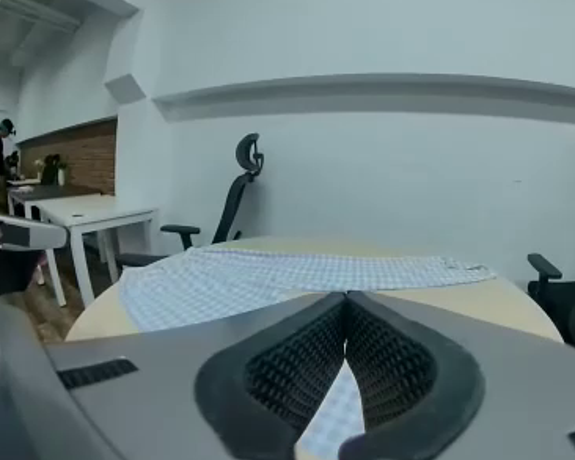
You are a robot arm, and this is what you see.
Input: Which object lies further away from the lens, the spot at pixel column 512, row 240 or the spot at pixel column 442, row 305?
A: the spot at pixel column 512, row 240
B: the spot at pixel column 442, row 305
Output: A
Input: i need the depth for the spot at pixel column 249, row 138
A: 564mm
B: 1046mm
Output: B
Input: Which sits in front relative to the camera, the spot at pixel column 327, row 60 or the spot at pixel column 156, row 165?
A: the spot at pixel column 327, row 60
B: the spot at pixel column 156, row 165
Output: A
